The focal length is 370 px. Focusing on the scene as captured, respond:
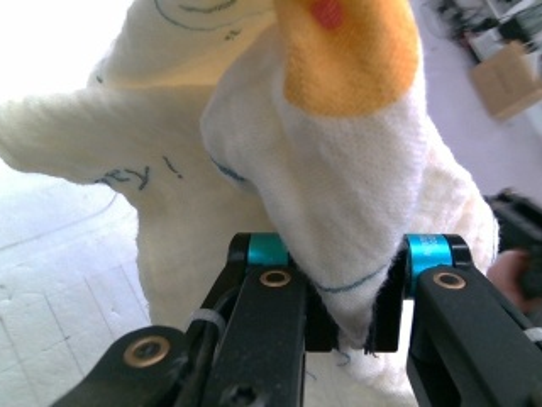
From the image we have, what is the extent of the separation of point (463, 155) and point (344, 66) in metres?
2.331

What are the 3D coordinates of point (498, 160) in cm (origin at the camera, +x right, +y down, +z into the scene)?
(155.5, -29.5, 236.9)

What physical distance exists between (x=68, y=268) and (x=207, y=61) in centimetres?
16.4

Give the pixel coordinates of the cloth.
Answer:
(327,178)

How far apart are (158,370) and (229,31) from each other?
81mm

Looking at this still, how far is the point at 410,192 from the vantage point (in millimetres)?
69

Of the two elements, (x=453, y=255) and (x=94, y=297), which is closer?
(x=453, y=255)

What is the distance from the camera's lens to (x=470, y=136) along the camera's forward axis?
223.6 cm

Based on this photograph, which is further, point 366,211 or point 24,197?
point 24,197

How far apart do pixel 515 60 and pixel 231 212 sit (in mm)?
2989

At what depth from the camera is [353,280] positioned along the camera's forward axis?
7.5cm

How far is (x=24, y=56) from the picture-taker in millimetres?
246

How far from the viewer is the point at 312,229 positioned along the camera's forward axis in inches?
2.96

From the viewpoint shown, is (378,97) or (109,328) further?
(109,328)

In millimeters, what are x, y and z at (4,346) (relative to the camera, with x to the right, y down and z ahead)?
(-126, 68, 185)

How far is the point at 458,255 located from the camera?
3.04 inches

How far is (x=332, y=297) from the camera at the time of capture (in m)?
0.077

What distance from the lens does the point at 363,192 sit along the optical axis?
6.9 cm
